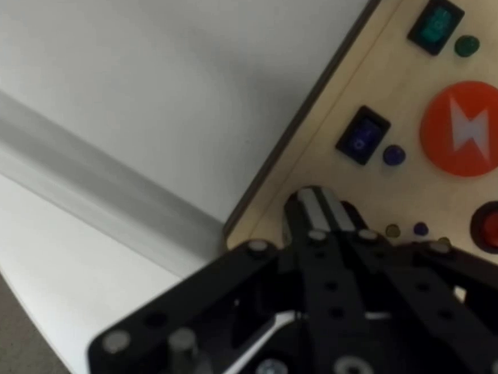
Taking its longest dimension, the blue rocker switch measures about 2.1 centimetres.
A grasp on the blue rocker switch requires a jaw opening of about 1.5 centimetres.
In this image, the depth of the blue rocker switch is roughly 17.1 centimetres.
